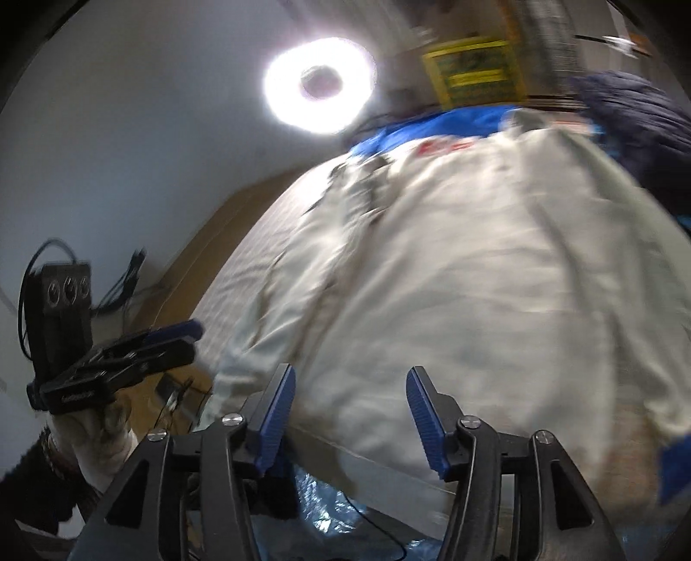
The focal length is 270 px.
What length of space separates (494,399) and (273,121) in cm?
223.0

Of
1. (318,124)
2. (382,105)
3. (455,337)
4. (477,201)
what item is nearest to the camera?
(455,337)

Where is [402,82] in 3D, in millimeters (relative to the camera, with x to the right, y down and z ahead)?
(262, -957, 887)

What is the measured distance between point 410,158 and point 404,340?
1.074 feet

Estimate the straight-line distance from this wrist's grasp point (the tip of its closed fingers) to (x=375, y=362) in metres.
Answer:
0.08

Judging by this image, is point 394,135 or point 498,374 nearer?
point 498,374

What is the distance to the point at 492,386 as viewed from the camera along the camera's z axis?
14.9cm

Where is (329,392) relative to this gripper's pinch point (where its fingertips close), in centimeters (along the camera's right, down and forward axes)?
(-1.3, 4.1, 7.5)

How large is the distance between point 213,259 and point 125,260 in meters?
1.12

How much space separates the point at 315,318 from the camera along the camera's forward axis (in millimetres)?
259

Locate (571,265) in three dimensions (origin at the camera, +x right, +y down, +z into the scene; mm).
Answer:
(181, -25, 154)

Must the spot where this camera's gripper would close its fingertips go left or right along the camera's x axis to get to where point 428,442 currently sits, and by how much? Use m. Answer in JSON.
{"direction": "right", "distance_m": 0.028}

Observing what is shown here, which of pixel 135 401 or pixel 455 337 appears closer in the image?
pixel 455 337

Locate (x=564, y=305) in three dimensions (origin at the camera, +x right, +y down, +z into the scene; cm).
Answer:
(15.9, 0.7, 14.4)

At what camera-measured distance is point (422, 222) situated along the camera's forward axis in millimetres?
280

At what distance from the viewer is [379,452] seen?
158 millimetres

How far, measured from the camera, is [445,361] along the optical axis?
17.9 cm

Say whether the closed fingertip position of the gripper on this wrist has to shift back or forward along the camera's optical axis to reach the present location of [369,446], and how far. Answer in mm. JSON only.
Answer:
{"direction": "forward", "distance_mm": 35}

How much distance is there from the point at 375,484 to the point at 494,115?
23.62 inches

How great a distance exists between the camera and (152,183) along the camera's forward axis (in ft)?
6.05

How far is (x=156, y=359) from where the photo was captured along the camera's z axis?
11.5 cm

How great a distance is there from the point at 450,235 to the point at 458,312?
3.64 inches

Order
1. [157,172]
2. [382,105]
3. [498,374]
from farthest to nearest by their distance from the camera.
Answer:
[157,172] → [382,105] → [498,374]

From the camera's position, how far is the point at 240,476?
0.06 m

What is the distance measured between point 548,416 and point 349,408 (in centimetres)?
14.2

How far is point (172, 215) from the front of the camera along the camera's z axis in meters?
2.10

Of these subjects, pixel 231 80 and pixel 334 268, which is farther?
pixel 231 80
